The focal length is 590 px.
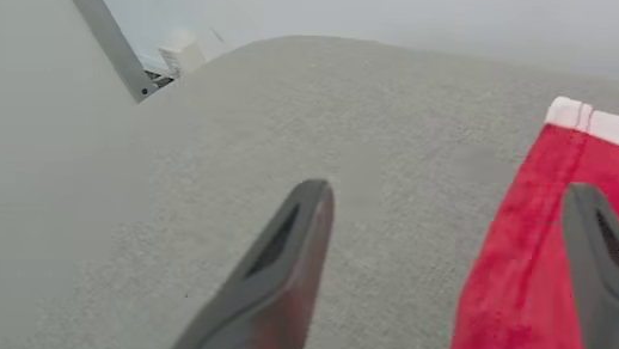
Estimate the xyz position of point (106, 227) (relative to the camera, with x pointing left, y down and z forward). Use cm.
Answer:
(12.1, 3.2, 40.9)

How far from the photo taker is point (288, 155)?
1.256 feet

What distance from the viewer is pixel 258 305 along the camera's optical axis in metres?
0.086

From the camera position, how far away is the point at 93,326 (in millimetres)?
340

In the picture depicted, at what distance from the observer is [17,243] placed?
0.446 metres

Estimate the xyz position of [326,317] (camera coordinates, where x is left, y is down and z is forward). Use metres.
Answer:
(-0.009, 0.062, 0.270)

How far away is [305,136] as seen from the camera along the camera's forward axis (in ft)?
1.295

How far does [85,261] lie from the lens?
15.31 inches

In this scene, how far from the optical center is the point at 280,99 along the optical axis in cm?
45.3

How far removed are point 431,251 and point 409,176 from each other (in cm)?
5.8

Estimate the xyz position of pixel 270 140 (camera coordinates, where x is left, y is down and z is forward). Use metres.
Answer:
(0.024, -0.023, 0.409)

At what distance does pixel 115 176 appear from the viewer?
1.511 ft

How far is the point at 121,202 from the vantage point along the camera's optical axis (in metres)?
0.427
